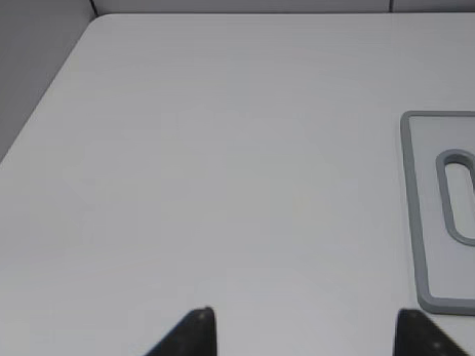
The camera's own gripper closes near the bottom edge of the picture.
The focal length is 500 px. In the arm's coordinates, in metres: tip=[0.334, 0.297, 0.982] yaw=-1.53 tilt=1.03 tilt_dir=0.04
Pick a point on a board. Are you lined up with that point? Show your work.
Board: pixel (413, 218)
Going straight down, the gripper lands: below the picture
Offset right in the picture ≈ 0.099 m
Offset up in the picture ≈ 0.214 m
Picture right, in the arm's axes = (cos(yaw), sin(yaw)) = (cos(-1.53), sin(-1.53)) = (0.041, -0.999)
Picture up, in the arm's axes = (-sin(yaw), cos(yaw)) = (0.999, 0.041)
Move = offset right × picture right + offset up × picture up = 0.099 × (0.041, -0.999) + 0.214 × (0.999, 0.041) = (0.218, -0.090) m
New position = tip + move = (0.334, 0.297) + (0.218, -0.090) = (0.552, 0.207) m
Length of the move = √(0.218² + (-0.090)²) = 0.236 m
Lined up (within 0.02 m)? 0.236 ≥ 0.02, so no
